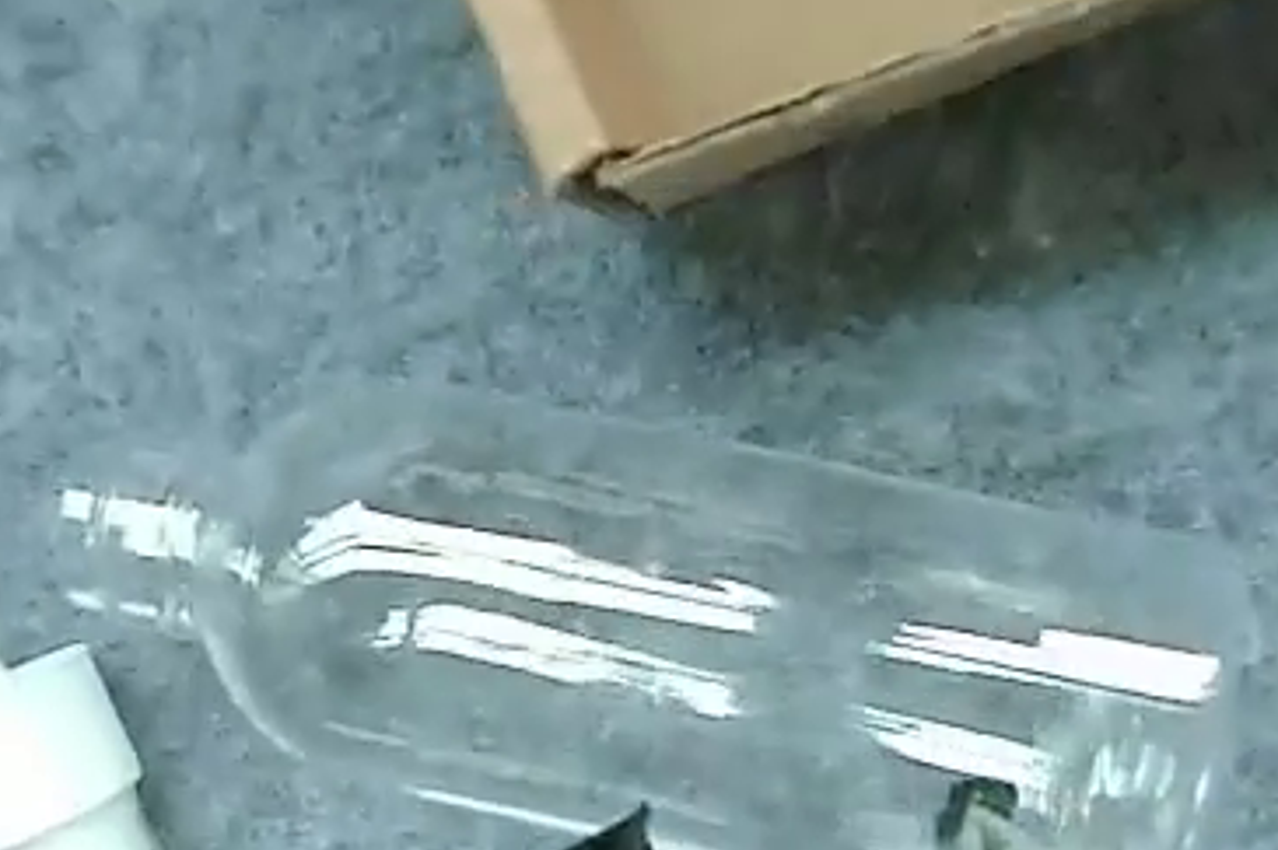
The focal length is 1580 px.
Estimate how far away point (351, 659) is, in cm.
18.0
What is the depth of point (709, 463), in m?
0.171
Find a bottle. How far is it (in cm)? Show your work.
Location: (512, 606)
Endpoints: (60, 515), (1222, 758)
Size in pixels = sqrt((1222 - 60)^2 + (758 - 515)^2) = 1187 px
True size: about 13.3 cm
Distance = focal length * true size / size in pixels = 1580 * 13.3 / 1187 = 17.7 cm
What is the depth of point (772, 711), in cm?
17.7
